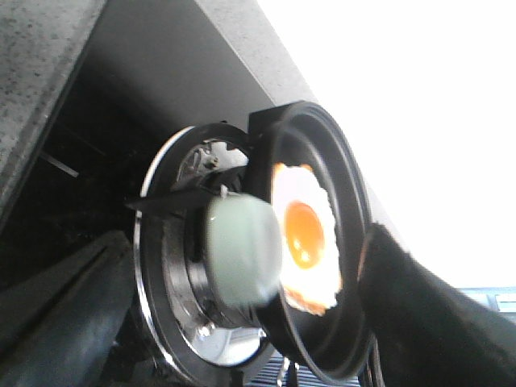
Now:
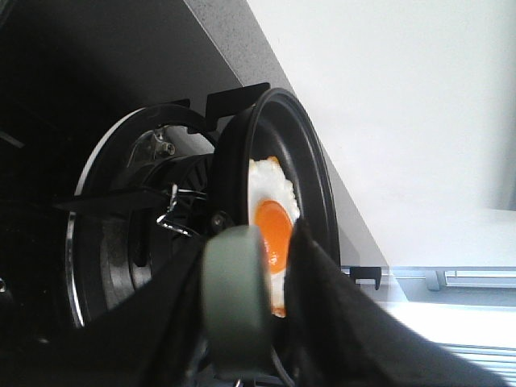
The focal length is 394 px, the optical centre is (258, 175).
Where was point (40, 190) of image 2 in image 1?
[112, 196]
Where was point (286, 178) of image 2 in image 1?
[320, 186]
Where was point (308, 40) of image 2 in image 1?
[336, 62]
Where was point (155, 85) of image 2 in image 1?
[200, 107]
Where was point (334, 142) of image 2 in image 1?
[367, 158]
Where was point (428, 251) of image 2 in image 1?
[473, 269]
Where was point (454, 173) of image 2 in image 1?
[492, 185]
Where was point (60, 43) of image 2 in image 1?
[125, 75]
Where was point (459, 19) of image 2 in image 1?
[481, 33]
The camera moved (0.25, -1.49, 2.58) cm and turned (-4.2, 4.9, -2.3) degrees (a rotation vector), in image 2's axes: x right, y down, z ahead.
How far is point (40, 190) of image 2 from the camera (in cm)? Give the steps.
In image 1: (112, 196)
Lens distortion: small
Corrected for the turn = (112, 196) rotated by (4.2, -4.9, 2.3) degrees = (72, 161)
Shift in x = 72 - 40 = 32 px
Pixels from centre = 72 - 258 = -186 px
Depth = (focal length * move right - pixels from centre * move ahead) / shift = (394 * 0.25 - (-186) * 2.58) / 32 = (98.5 - (-479.88)) / 32 = 578.38 / 32 = 18.1 cm
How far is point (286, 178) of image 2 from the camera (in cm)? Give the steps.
In image 1: (320, 186)
Lens distortion: small
Corrected for the turn = (320, 186) rotated by (4.2, -4.9, 2.3) degrees = (286, 159)
Shift in y = 159 - 178 = -19 px
Pixels from centre = 159 - 175 = -16 px
Depth = (focal length * move down - pixels from centre * move ahead) / shift = (394 * (-1.49) - (-16) * 2.58) / (-19) = (-587.06 - (-41.28)) / (-19) = -545.78 / (-19) = 28.7 cm
